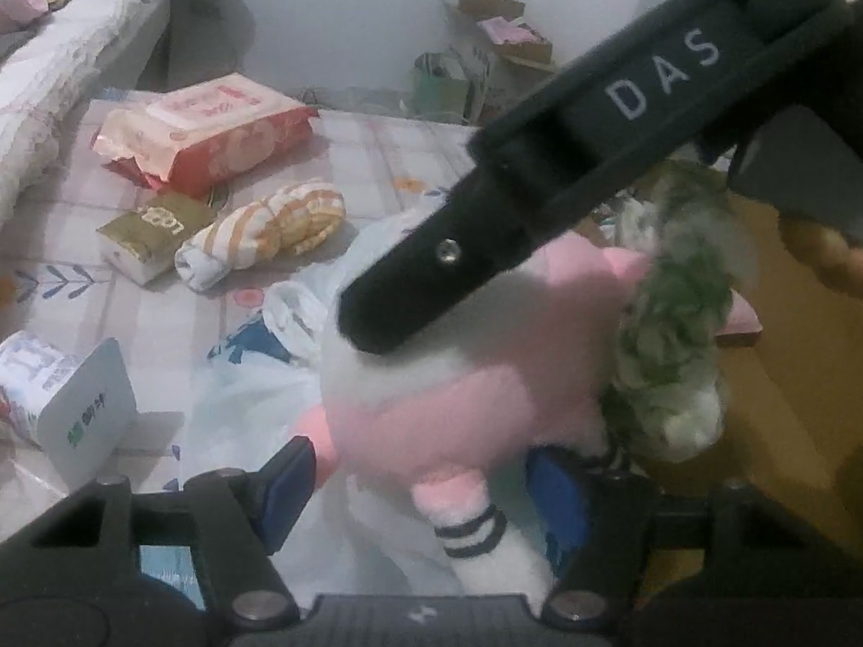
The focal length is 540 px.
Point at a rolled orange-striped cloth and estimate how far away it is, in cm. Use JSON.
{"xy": [264, 230], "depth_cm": 33.9}
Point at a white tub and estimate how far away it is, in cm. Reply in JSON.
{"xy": [62, 400], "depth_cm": 19.3}
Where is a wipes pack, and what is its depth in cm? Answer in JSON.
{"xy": [207, 133], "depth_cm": 39.1}
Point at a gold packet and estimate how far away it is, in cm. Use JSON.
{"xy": [156, 227], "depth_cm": 32.6}
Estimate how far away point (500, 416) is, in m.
0.127
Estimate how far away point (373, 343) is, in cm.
11.9
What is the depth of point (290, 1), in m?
1.598
